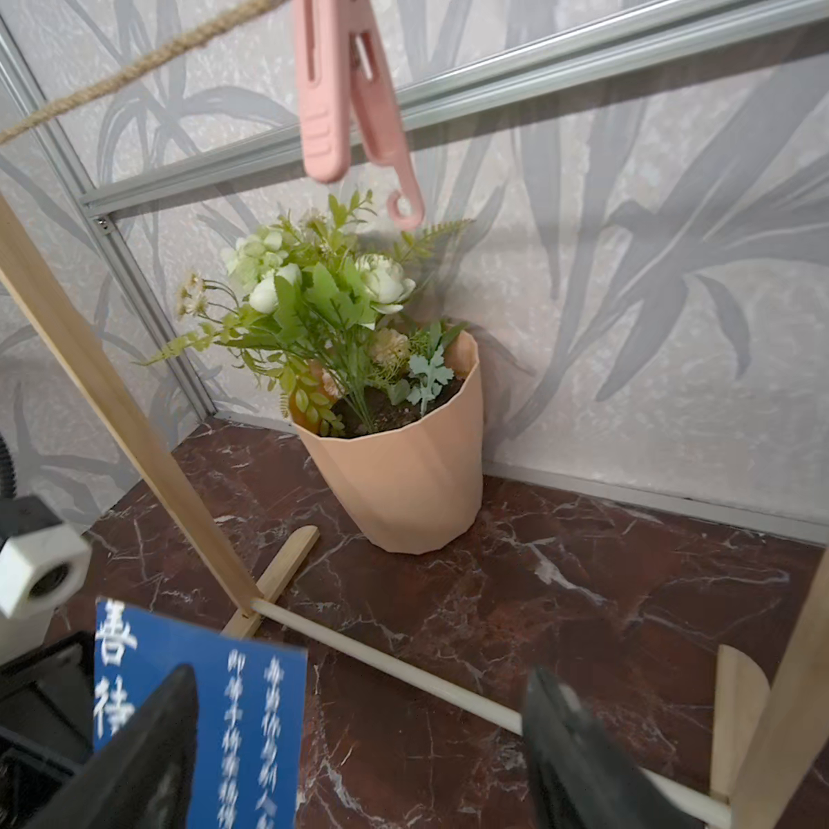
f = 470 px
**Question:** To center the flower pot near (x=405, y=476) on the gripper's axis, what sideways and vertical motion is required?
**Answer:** right by 4.2 centimetres and down by 14.8 centimetres

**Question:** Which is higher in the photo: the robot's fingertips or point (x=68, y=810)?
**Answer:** the robot's fingertips

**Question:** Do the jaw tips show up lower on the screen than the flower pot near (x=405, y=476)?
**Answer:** yes

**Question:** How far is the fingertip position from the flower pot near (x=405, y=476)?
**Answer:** 33.5 centimetres

